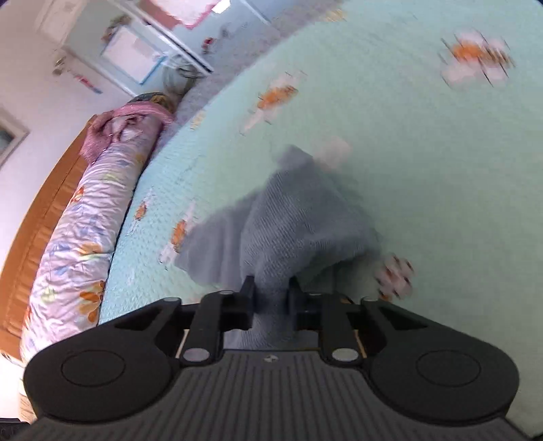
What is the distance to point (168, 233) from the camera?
1.678 feet

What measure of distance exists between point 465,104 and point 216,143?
19.79 inches

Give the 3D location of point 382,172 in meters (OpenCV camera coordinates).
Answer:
(0.102, -0.047, 0.218)

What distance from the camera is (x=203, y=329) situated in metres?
0.069

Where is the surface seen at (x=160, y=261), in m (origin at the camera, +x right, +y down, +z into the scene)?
(-0.230, 0.079, 0.476)

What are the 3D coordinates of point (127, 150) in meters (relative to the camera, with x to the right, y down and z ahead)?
(-0.695, -0.346, 1.026)

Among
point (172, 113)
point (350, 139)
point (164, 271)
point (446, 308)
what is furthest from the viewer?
point (172, 113)

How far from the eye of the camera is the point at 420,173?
18.9 cm

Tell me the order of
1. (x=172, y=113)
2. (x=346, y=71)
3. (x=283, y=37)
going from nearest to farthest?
(x=346, y=71)
(x=283, y=37)
(x=172, y=113)

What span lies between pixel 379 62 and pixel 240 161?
0.928 ft

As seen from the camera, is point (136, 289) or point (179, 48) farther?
point (179, 48)

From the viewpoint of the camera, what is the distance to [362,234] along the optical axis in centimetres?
15.8

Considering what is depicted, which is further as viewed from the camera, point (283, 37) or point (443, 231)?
point (283, 37)

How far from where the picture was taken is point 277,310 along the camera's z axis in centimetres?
12.4

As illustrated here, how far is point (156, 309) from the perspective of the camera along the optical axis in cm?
7.9

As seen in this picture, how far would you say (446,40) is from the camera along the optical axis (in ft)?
0.721

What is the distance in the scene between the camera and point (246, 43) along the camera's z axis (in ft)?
3.568

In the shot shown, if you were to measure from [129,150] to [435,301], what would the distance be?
1.269m

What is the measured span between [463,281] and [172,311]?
17.1 centimetres

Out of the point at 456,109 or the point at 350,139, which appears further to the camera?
the point at 350,139

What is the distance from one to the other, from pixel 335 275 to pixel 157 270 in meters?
0.410

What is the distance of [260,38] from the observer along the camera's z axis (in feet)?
3.043

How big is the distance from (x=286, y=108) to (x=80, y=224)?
0.864 m
